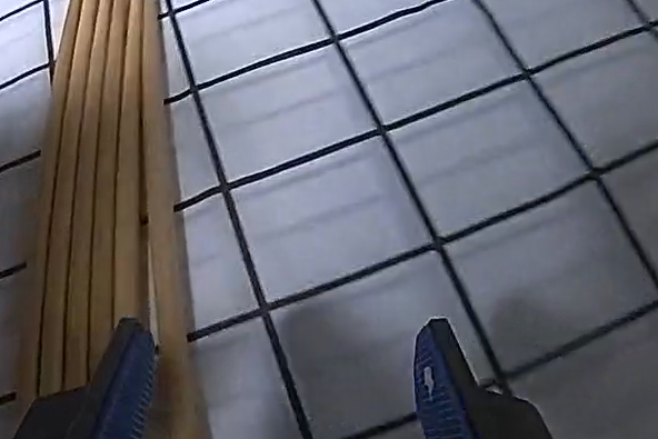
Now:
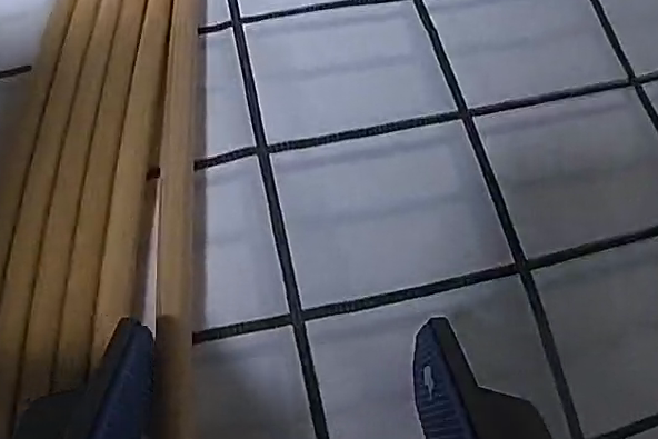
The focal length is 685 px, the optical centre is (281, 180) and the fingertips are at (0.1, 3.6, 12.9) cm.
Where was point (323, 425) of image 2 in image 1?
[293, 387]
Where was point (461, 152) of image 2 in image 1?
[380, 161]
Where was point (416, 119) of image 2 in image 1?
[342, 141]
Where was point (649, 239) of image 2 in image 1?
[549, 202]
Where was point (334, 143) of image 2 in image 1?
[279, 173]
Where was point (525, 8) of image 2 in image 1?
[427, 30]
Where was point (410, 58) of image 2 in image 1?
[334, 92]
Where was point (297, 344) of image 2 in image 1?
[266, 330]
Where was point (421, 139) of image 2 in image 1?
[347, 156]
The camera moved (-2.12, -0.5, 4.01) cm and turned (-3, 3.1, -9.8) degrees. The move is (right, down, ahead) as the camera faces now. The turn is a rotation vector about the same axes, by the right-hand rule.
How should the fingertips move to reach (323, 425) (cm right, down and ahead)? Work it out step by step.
In image 1: (293, 387)
Lens distortion: small
Corrected for the turn = (293, 387) rotated by (3, -3.1, 9.8) degrees = (224, 345)
Disparity in x = 224 − 323 = -99 px
Pixels from centre = 224 − 281 = -57 px
Depth = (focal length × move right − pixels from centre × move ahead) ÷ disparity = (685 × (-2.12) − (-57) × 4.01) ÷ (-99) = (-1452.2 − (-228.57)) ÷ (-99) = -1223.63 ÷ (-99) = 12.4 cm
Right of the camera ≈ 0.8 cm
Down from the camera ≈ 4.6 cm
Offset = (right, down, depth) − fingertips = (0.8, 4.6, 12.4) − (0.1, 3.6, 12.9) = (0.7, 1.0, -0.5) cm
Would closing now pinch that exact spot? yes
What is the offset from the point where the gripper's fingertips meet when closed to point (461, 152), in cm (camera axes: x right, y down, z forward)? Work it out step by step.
In image 1: (380, 161)
Lens distortion: small
Corrected for the turn = (380, 161) rotated by (3, -3.1, 9.8) degrees = (348, 139)
Disparity in x = 348 − 461 = -113 px
Pixels from centre = 348 − 281 = 67 px
Depth = (focal length × move right − pixels from centre × move ahead) ÷ disparity = (685 × (-2.12) − 67 × 4.01) ÷ (-113) = (-1452.2 − 268.67) ÷ (-113) = -1720.87 ÷ (-113) = 15.2 cm
Right of the camera = (x − centre x) × depth ÷ focal length = (461 − 281) × 15.2 ÷ 685 = 4.0 cm
Down from the camera = (y − centre y) × depth ÷ focal length = (152 − 180) × 15.2 ÷ 685 = -0.6 cm
Offset = (right, down, depth) − fingertips = (4.0, -0.6, 15.2) − (0.1, 3.6, 12.9) = (3.9, -4.2, 2.3) cm
Would closing now pinch that exact spot? no
